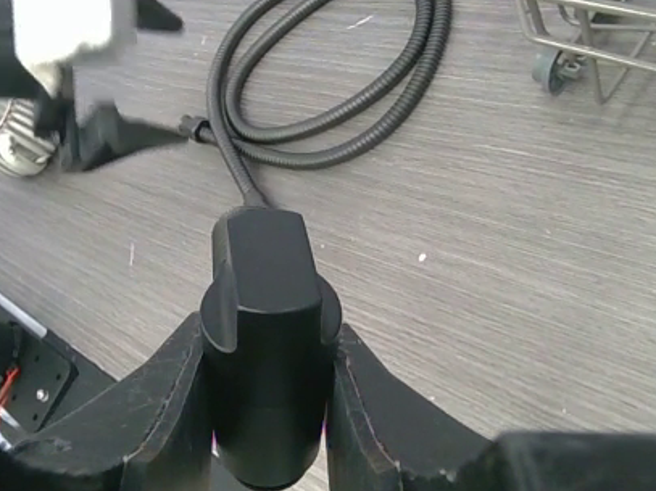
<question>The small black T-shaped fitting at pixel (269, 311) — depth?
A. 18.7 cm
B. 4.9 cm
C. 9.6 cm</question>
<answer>C</answer>
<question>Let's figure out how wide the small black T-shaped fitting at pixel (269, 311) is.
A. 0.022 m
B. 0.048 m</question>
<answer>A</answer>
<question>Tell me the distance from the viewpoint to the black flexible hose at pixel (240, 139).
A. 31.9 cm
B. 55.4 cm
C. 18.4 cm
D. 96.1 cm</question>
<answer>B</answer>
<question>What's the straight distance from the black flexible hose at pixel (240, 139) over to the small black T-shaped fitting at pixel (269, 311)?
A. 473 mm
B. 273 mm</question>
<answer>A</answer>
